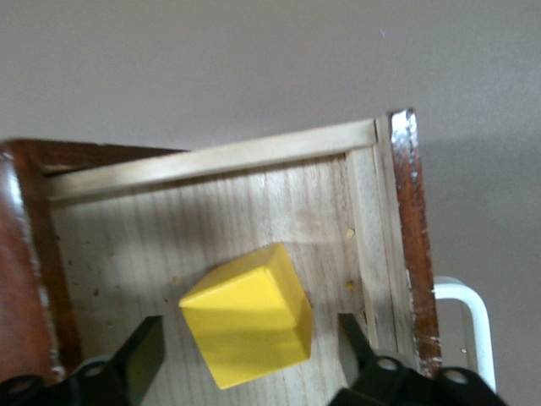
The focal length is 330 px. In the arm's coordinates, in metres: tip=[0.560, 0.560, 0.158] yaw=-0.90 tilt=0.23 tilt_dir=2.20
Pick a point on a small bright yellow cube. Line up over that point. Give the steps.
Small bright yellow cube: at (249, 326)
Where the gripper would land: (251, 323)
Gap right in the image ≈ 0.006 m
Gap up in the image ≈ 0.009 m
Image right, in the arm's axes = (cos(yaw), sin(yaw)) = (cos(-0.90), sin(-0.90)) = (0.622, -0.783)
Image up, in the arm's axes = (-sin(yaw), cos(yaw)) = (0.783, 0.622)
Move = gap right × image right + gap up × image up = 0.006 × (0.622, -0.783) + 0.009 × (0.783, 0.622) = (0.011, 0.001) m
New position = tip + move = (0.560, 0.560) + (0.011, 0.001) = (0.571, 0.561) m
Distance to move = √(0.011² + 0.001²) = 0.011 m
Lined up before the move (within 0.02 m)? 0.011 < 0.02, so yes
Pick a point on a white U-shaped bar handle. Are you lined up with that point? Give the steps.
White U-shaped bar handle: at (482, 326)
Where the gripper would land: (251, 323)
Gap right in the image ≈ 0.109 m
Gap up in the image ≈ 0.001 m
Image right, in the arm's axes = (cos(yaw), sin(yaw)) = (cos(-0.90), sin(-0.90)) = (0.622, -0.783)
Image up, in the arm's axes = (-sin(yaw), cos(yaw)) = (0.783, 0.622)
Move = gap right × image right + gap up × image up = 0.109 × (0.622, -0.783) + 0.001 × (0.783, 0.622) = (0.069, -0.085) m
New position = tip + move = (0.560, 0.560) + (0.069, -0.085) = (0.629, 0.475) m
Distance to move = √(0.069² + (-0.085)²) = 0.109 m
Lined up (within 0.02 m)? 0.109 ≥ 0.02, so no
